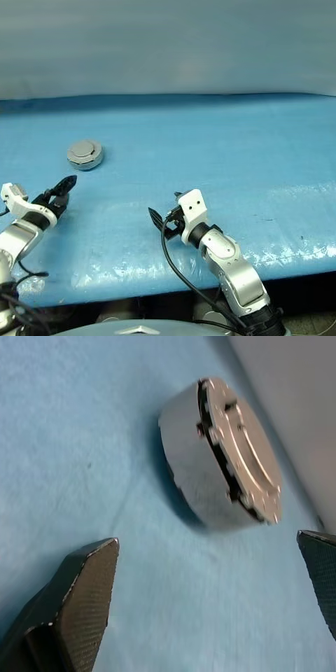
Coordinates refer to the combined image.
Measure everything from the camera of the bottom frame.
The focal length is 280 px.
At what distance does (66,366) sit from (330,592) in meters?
0.133

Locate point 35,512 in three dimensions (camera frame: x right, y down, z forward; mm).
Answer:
(-43, 3, 92)

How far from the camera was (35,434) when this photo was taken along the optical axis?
101mm

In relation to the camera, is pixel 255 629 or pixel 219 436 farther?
pixel 255 629

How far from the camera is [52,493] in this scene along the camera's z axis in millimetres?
99

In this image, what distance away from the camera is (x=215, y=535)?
176mm

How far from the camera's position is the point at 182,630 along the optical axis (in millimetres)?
128

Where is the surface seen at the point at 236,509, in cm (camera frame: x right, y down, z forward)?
(3.5, 0.3, 13.8)

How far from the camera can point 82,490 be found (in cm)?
10.8

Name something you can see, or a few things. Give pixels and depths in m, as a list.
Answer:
- housing [195, 469]: 0.135 m

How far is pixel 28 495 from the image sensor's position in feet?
0.303

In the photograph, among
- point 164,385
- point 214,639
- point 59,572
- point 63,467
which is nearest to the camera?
point 59,572

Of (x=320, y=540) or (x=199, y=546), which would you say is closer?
(x=320, y=540)

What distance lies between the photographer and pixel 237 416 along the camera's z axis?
143 mm

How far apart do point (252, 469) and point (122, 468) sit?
6.5cm

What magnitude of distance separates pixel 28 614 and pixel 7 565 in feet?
0.084

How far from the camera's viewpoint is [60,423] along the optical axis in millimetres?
110

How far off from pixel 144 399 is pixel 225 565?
0.369 ft
